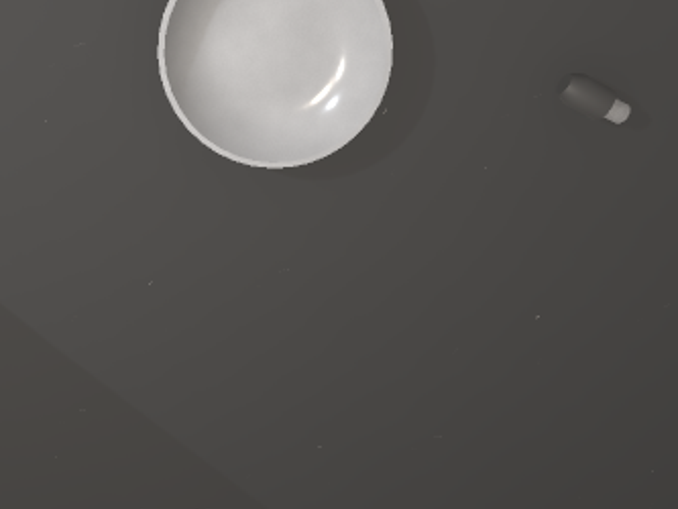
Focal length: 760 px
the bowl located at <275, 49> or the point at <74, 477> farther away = the point at <74, 477>
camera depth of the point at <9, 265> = 17 inches
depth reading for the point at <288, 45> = 15 inches
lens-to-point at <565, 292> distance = 19 inches
